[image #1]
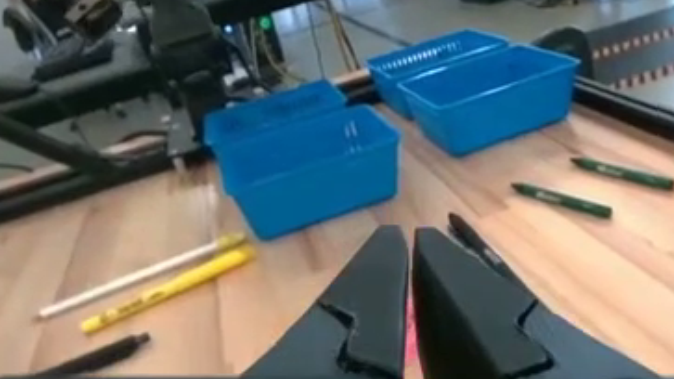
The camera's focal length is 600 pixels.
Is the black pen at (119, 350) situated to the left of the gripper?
yep
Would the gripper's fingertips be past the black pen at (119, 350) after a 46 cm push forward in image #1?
yep
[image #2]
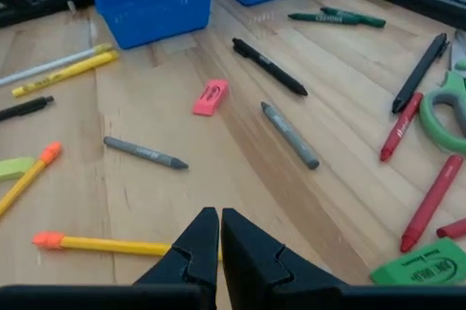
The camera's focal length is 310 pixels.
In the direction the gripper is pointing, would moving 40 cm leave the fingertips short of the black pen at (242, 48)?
nope
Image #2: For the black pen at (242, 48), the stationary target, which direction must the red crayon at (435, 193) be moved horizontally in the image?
left
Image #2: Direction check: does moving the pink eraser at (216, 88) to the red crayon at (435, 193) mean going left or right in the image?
right
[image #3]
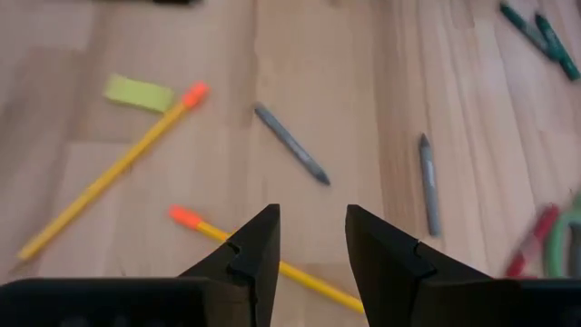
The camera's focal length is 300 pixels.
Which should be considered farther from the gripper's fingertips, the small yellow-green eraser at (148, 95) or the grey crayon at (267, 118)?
small yellow-green eraser
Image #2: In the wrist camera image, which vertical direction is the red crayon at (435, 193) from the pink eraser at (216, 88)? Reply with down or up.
down
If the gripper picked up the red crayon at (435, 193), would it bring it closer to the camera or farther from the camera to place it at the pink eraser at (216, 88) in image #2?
farther
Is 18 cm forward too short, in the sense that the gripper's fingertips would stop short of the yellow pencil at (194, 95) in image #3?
nope
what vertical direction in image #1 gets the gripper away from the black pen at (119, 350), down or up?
up
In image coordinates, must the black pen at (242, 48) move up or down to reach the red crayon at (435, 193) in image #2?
down
